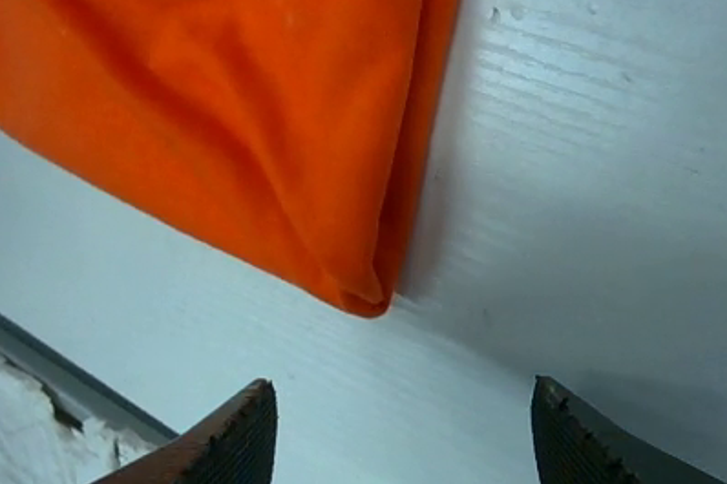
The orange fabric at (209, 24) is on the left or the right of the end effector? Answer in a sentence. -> Measured against the claw, the orange fabric lies left.
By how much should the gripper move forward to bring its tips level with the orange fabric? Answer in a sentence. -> The gripper's remaining advance to be level with the orange fabric is 5.8 cm.
